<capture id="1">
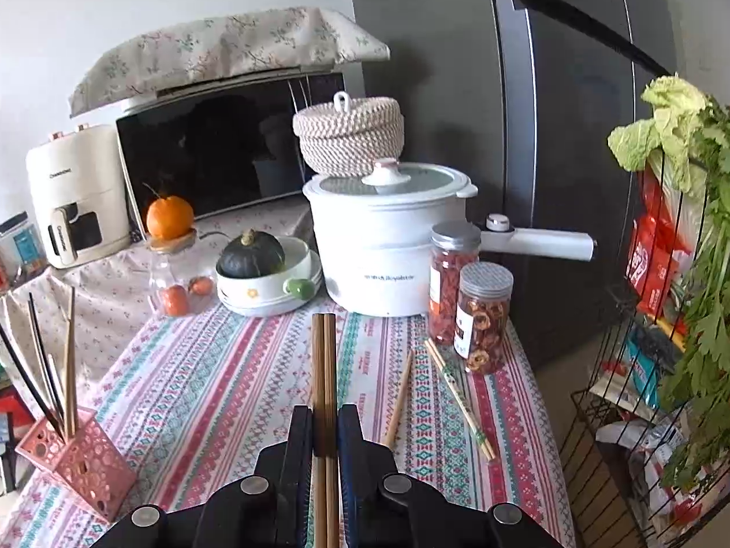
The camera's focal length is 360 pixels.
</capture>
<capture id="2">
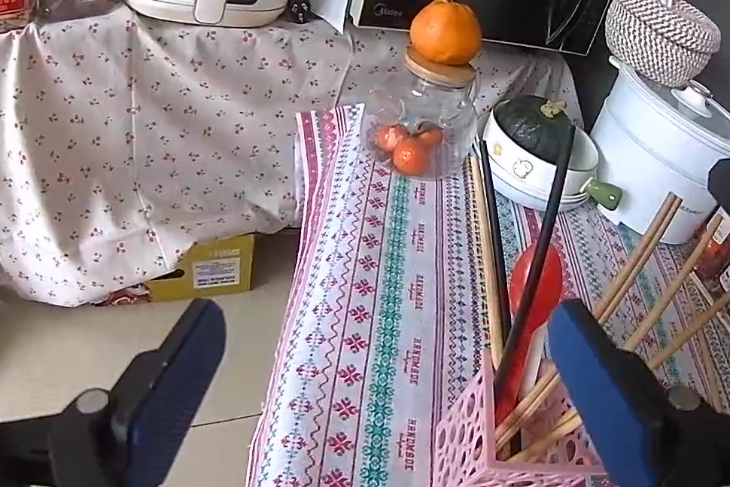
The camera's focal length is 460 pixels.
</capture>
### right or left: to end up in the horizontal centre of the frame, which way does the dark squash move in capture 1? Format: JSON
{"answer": "right"}

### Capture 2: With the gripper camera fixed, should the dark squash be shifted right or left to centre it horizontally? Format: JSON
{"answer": "left"}

